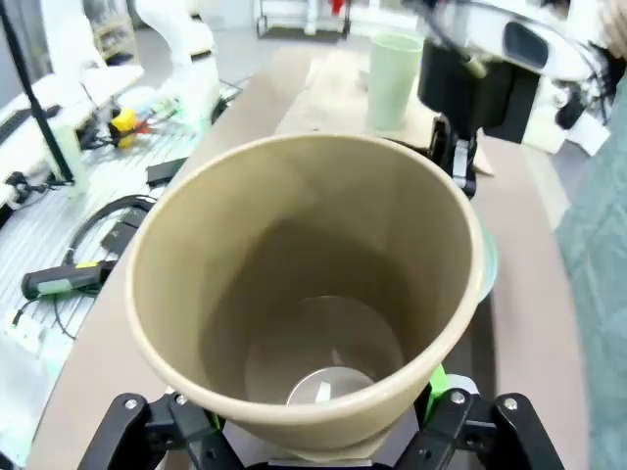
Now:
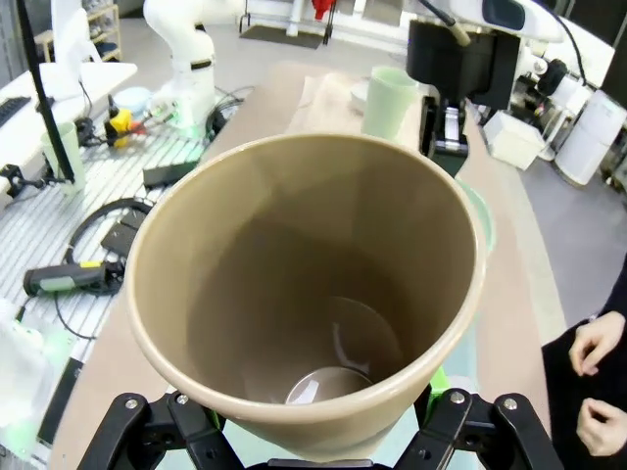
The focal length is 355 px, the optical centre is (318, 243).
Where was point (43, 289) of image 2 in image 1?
[41, 292]
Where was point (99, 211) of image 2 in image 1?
[101, 212]
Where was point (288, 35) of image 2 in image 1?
[306, 34]
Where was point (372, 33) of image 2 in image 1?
[390, 25]
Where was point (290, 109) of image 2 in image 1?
[294, 92]
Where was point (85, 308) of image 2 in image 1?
[84, 311]
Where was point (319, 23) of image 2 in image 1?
[336, 18]
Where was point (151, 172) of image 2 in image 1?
[154, 169]
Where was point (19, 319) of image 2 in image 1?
[15, 324]
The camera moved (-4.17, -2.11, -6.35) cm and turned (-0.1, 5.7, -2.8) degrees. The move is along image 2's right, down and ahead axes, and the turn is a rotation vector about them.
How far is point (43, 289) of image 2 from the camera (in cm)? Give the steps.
In image 1: (41, 292)
Lens distortion: too large to triangulate
Depth by eye ≈ 49.2 cm
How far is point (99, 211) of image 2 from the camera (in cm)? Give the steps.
In image 1: (101, 212)
Lens distortion: too large to triangulate
Depth by eye ≈ 65.2 cm
